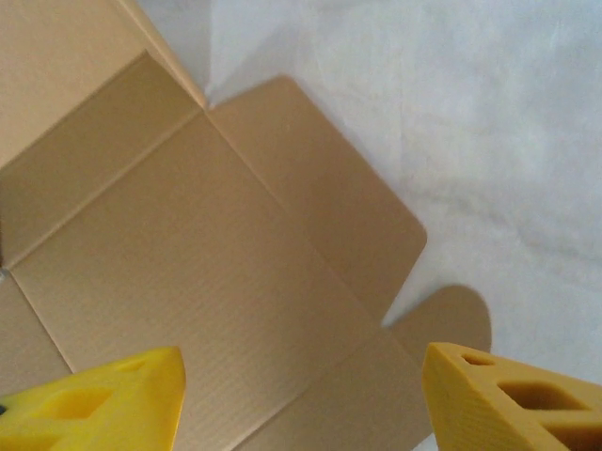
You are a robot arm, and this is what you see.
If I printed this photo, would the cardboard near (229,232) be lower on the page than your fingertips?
no
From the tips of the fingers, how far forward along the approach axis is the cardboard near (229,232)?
107 mm
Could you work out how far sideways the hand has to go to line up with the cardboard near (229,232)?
left by 38 mm
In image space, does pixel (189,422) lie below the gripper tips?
yes
